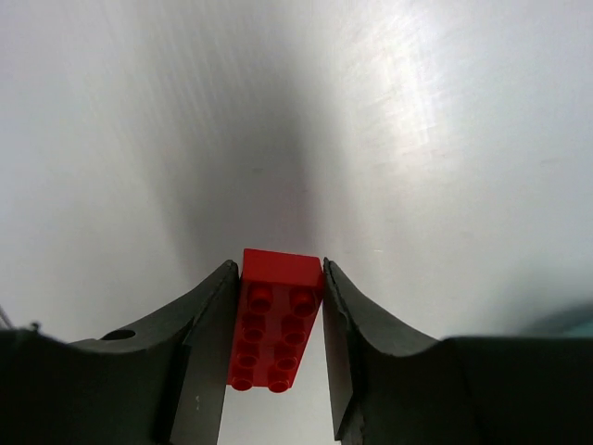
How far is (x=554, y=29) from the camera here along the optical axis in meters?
0.17

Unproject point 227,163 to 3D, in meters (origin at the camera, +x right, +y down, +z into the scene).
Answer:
(-0.038, -0.036, 0.201)

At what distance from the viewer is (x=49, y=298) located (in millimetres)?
244

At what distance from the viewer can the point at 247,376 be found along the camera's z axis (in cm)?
16.1

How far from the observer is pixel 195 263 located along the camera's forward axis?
225 millimetres

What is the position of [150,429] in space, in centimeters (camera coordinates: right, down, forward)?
(-2.6, 3.6, 6.4)

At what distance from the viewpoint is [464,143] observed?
0.19 metres

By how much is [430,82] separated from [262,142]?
9.0cm

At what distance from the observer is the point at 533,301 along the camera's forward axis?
217mm

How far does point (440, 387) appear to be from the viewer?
36mm

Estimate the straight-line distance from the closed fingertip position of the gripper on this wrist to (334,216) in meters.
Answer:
0.07

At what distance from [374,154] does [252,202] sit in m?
0.07

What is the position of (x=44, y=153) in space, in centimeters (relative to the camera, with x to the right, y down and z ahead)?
(-14.5, -4.3, 20.6)

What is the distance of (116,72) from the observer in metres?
0.19

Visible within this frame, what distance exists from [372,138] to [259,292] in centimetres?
10.4

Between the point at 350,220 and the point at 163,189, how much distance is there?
0.358ft

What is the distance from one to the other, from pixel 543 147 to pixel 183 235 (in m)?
0.20

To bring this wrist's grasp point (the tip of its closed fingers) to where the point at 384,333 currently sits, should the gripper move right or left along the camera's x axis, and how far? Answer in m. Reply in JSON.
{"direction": "right", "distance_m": 0.025}

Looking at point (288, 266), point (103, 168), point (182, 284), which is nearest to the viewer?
point (288, 266)

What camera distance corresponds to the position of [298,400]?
0.26 m

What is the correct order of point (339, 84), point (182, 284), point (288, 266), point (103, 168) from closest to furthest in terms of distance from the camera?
point (288, 266)
point (339, 84)
point (103, 168)
point (182, 284)

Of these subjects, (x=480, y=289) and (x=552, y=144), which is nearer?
(x=552, y=144)

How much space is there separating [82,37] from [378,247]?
193 millimetres

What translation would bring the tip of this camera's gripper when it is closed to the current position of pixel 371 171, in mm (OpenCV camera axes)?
(46, -47, 47)

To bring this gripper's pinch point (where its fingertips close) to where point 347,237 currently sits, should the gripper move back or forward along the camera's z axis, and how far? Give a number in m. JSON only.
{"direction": "forward", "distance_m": 0.062}

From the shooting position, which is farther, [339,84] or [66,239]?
[66,239]
